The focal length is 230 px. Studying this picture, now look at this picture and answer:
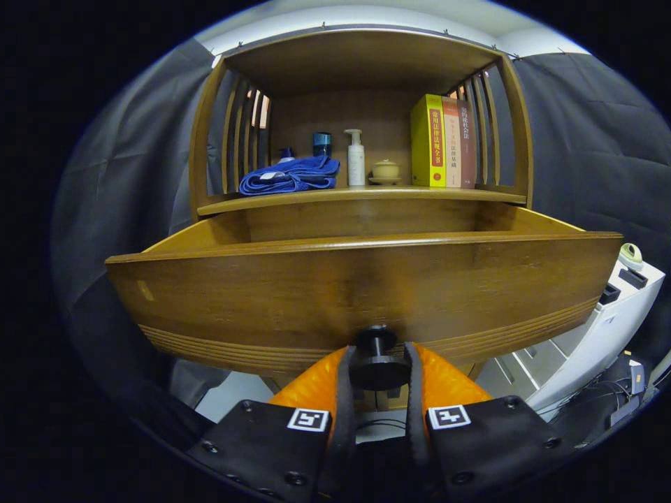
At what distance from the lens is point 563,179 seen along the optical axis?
710 mm

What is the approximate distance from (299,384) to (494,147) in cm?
54.1

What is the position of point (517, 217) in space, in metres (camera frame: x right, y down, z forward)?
(0.294, -0.070, 0.286)

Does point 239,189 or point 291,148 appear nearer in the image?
point 239,189

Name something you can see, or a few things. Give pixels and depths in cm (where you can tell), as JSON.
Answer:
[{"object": "bottle", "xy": [355, 159], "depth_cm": 58.7}, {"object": "desk", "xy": [360, 198], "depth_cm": 31.4}, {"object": "cabinet", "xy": [360, 70]}, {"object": "drawer", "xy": [360, 293]}, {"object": "black knob", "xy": [377, 363], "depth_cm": 11.6}, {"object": "blue cloth", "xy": [290, 176], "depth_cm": 40.9}]

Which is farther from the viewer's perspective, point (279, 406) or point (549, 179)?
point (549, 179)

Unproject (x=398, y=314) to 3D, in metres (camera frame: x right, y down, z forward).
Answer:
(0.044, 0.052, 0.154)

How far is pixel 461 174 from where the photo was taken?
46.0 cm

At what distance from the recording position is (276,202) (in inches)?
12.77

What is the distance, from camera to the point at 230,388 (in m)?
0.833

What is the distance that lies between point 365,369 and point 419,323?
6.3 cm

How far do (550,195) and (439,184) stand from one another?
928 mm

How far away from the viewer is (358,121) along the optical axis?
0.590m

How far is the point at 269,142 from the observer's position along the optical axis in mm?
615

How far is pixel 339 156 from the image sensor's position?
63.3cm

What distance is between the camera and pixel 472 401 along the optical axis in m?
0.063

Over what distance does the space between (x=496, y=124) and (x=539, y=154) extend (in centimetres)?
83.7

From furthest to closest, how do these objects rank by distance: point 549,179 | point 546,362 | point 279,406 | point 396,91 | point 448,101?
point 549,179 → point 396,91 → point 448,101 → point 546,362 → point 279,406
